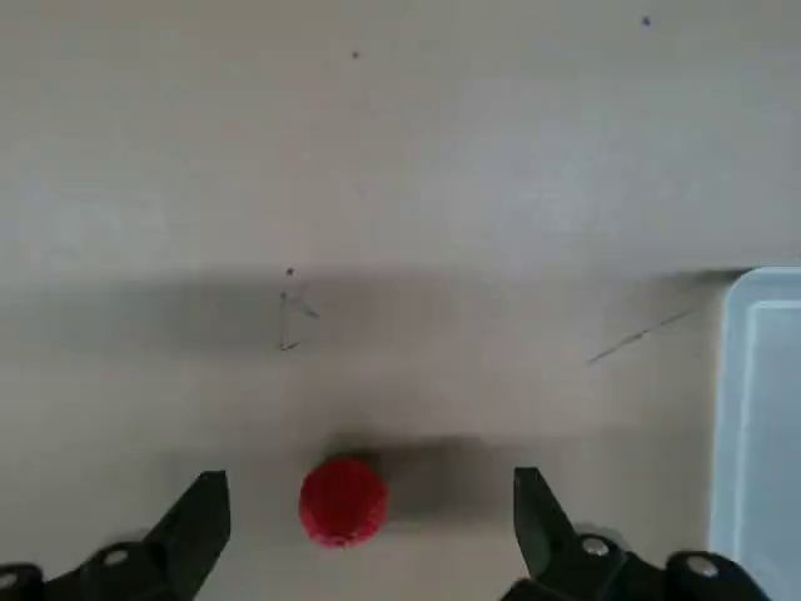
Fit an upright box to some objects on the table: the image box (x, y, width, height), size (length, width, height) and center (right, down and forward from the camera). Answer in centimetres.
1. red ball: [299, 457, 89, 90], [2.9, 2.4, 2.7], [-2.0, 7.0, 17.6] cm

